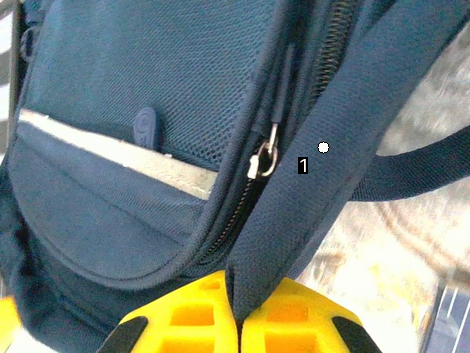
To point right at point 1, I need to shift one inch right and two inches up.
